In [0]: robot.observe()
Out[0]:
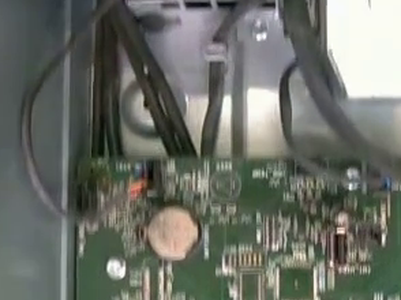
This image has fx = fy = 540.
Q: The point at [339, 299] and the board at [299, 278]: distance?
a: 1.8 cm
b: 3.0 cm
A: a
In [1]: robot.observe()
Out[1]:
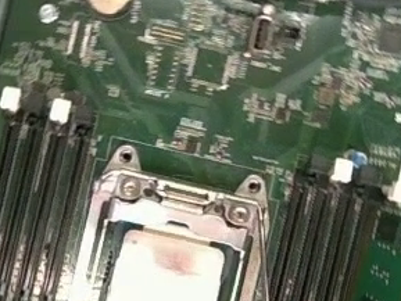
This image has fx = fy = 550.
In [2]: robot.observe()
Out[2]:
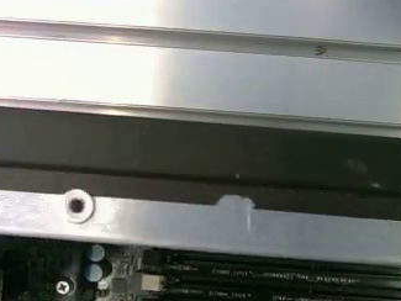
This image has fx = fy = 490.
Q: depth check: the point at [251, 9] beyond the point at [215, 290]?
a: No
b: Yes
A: b
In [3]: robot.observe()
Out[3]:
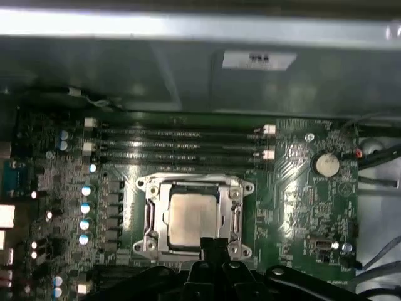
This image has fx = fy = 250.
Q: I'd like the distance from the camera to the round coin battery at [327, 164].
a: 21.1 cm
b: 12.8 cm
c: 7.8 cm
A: a
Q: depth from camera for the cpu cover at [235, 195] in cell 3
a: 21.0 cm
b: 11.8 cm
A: a
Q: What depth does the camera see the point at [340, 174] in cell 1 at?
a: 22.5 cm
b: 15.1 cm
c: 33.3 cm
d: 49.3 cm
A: a
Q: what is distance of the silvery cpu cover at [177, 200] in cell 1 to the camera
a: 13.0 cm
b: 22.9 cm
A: b
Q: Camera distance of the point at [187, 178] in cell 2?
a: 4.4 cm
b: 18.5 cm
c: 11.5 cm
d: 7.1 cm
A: d
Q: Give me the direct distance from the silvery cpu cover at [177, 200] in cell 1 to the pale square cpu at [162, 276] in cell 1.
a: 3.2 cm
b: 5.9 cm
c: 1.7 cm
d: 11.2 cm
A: a
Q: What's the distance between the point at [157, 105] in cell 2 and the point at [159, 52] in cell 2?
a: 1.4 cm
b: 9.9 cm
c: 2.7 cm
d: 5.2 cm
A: c
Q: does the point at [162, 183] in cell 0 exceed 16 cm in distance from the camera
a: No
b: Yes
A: b
